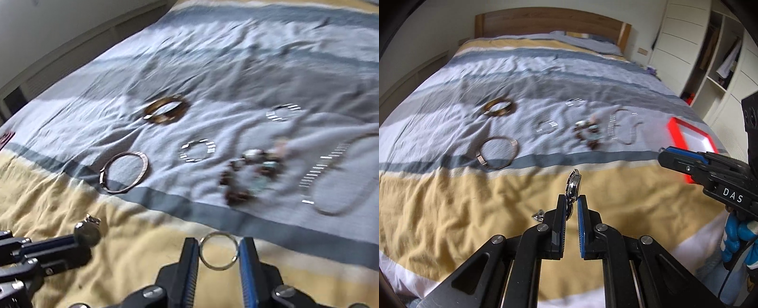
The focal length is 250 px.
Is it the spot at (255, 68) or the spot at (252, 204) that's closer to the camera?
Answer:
spot at (252, 204)
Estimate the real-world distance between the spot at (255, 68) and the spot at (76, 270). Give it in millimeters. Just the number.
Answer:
429
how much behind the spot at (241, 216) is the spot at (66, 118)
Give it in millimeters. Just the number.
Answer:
294
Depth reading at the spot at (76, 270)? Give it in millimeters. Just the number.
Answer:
215
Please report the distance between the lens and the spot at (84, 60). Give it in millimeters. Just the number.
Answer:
1483
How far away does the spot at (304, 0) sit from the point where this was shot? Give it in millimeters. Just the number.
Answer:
963
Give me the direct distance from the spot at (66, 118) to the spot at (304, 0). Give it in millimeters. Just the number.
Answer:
1158
